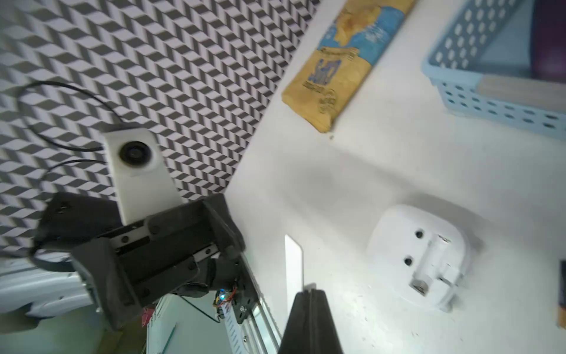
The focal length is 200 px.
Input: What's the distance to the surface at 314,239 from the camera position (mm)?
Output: 336 mm.
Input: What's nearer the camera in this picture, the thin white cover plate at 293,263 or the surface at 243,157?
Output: The thin white cover plate at 293,263.
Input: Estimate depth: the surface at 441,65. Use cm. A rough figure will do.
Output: 22 cm.
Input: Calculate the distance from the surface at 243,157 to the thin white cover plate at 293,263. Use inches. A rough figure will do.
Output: 22 in.
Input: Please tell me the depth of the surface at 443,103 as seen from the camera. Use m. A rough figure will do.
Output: 0.25 m.
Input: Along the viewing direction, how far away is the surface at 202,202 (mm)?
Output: 219 mm.
